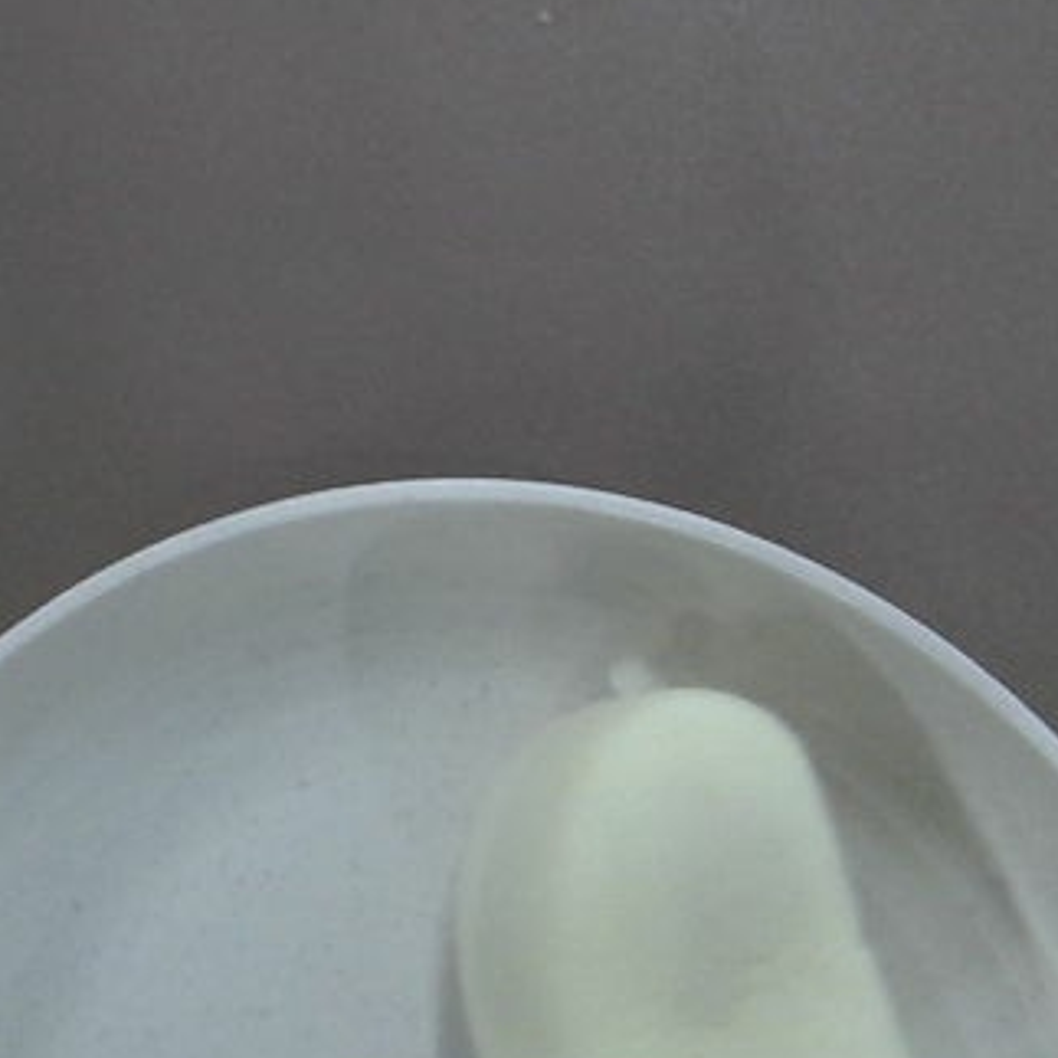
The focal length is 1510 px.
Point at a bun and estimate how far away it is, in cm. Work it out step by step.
Location: (692, 944)
Endpoints: (468, 1048), (859, 916)
Size in the image = √((859 - 468)² + (1048 - 916)²) = 413 px
Actual size ≈ 5.5 cm
Distance from the camera = focal length · actual size / size in the image = 1510 · 5.5 / 413 = 20.1 cm
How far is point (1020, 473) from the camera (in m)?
0.218
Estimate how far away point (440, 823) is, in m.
0.211
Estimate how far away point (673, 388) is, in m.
0.226
